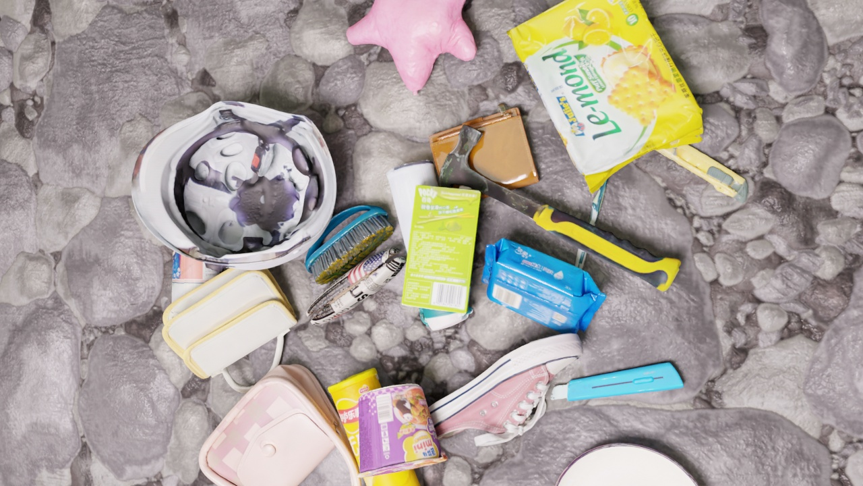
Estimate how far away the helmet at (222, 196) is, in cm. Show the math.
Edges: (131, 185), (337, 185)
Actual size parallel to the image plane ≈ 28.6 cm
Size in pixels = 337 - 131 = 206 px
Focal length ≈ 620 px
Distance = focal length × actual size / size in pixels = 620 × 28.6 / 206 = 86.1 cm
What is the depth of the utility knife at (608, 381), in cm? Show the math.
Edges: (551, 390), (680, 374)
Actual size parallel to the image plane ≈ 16.7 cm
Size in pixels = √((680 - 551)² + (390 - 374)²) = 130 px
Distance = focal length × actual size / size in pixels = 620 × 16.7 / 130 = 79.6 cm
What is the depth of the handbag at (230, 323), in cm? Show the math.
Edges: (186, 366), (279, 287)
Actual size parallel to the image plane ≈ 17.6 cm
Size in pixels = √((279 - 186)² + (366 - 287)²) = 122 px
Distance = focal length × actual size / size in pixels = 620 × 17.6 / 122 = 89.4 cm
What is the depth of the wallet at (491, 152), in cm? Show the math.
Edges: (430, 146), (530, 146)
Actual size parallel to the image plane ≈ 13.5 cm
Size in pixels = 530 - 430 = 100 px
Distance = focal length × actual size / size in pixels = 620 × 13.5 / 100 = 83.7 cm
